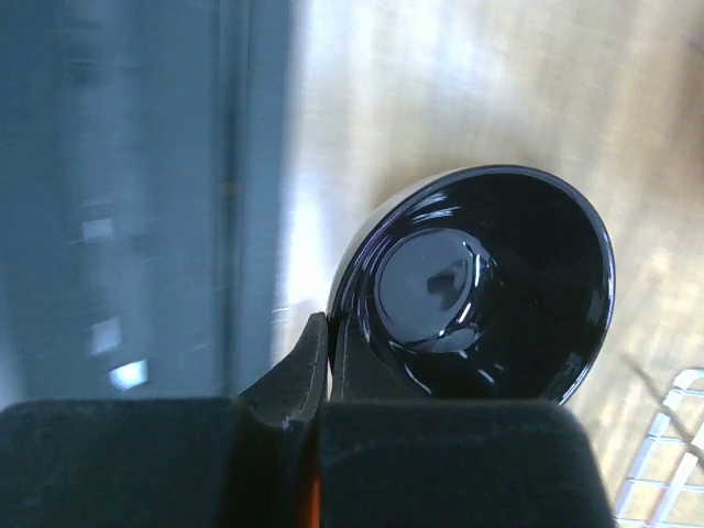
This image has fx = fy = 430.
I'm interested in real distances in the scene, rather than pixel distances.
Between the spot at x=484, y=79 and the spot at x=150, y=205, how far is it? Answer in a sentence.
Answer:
Measured in 3D, the distance from the spot at x=150, y=205 to the spot at x=484, y=79 is 0.168m.
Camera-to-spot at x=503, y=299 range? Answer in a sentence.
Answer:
The camera sees the spot at x=503, y=299 at a depth of 0.194m.
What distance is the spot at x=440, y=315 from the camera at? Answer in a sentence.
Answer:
The estimated depth of the spot at x=440, y=315 from the camera is 0.203m.
